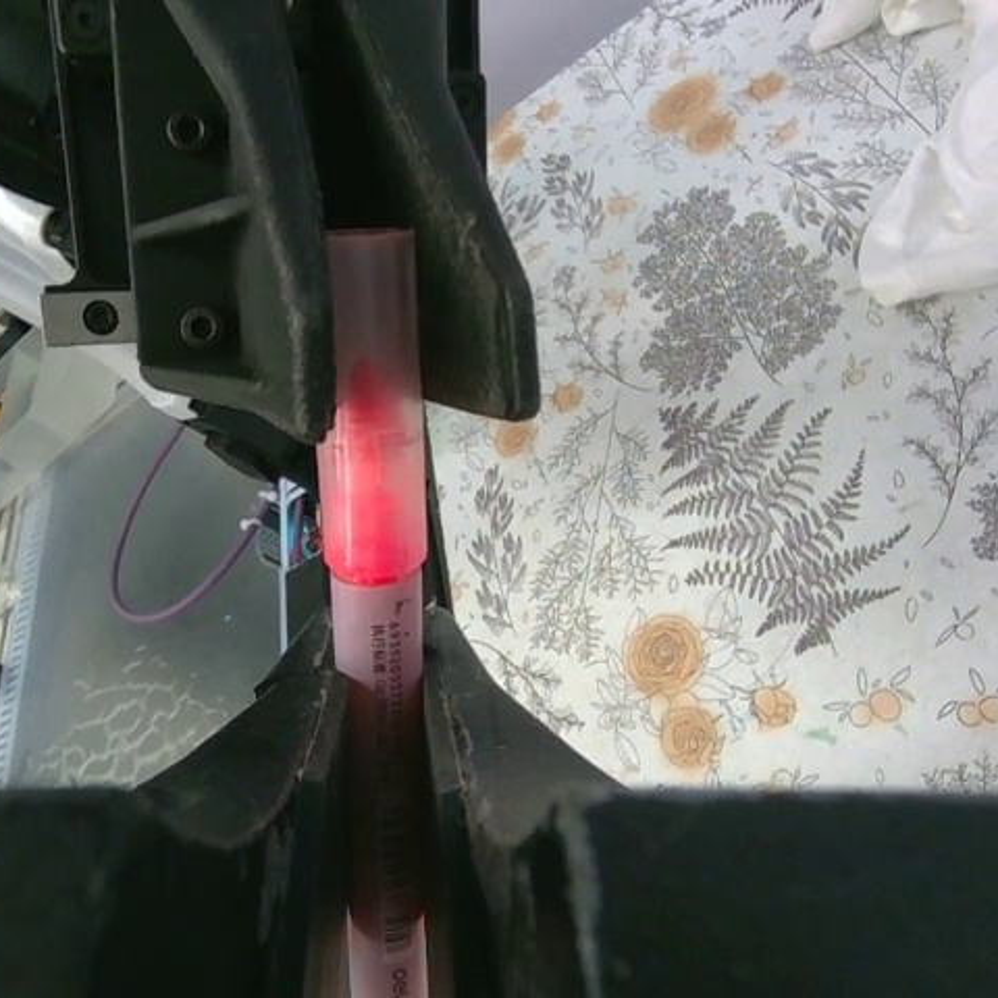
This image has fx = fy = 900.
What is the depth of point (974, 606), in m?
0.351
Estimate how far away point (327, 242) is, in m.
0.093
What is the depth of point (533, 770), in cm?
8.0
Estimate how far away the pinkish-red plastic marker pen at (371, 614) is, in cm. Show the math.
True span ~ 1.0 cm
Opposite edges: (334, 616), (421, 613)
Span in the image = sqrt((421 - 334)**2 + (616 - 613)**2) = 87 px
Distance = focal length * true span / span in the image = 900 * 1.0 / 87 = 10.3 cm
